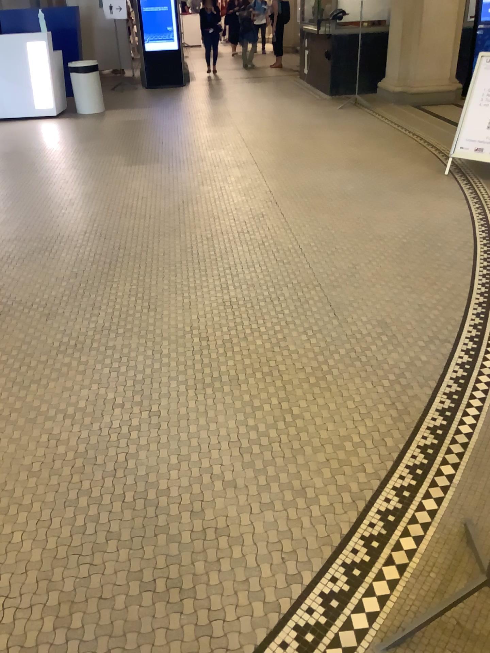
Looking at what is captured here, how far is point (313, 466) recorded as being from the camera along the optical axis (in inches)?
78.6

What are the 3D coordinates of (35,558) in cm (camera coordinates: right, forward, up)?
(-66, 171, -75)

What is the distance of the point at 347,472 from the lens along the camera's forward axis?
197 cm

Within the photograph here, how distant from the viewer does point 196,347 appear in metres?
2.72

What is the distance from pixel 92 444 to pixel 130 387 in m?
0.36

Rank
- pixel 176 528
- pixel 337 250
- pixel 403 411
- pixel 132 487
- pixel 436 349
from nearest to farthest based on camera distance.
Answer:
pixel 176 528, pixel 132 487, pixel 403 411, pixel 436 349, pixel 337 250

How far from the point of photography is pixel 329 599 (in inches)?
61.2

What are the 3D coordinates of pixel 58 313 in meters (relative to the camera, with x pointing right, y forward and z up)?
(-1.05, 3.06, 0.03)

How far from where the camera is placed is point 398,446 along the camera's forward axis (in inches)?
81.5

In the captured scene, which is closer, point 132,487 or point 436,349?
point 132,487

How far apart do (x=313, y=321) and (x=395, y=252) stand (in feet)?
3.47

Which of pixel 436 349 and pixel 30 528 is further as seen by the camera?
pixel 436 349

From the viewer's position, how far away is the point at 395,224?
13.3 ft

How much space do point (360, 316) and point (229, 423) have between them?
1077mm

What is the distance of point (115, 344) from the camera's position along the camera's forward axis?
2.76m

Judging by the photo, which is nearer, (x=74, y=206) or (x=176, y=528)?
(x=176, y=528)

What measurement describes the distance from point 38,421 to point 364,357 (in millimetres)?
1499

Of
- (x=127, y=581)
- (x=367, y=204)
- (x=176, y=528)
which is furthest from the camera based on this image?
(x=367, y=204)

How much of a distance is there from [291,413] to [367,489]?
482 mm

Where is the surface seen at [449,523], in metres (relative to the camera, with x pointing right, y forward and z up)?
(0.67, 1.76, -0.66)

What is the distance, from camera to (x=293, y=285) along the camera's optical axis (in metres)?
3.26

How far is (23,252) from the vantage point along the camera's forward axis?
151 inches

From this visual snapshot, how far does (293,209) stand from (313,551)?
3.17 m
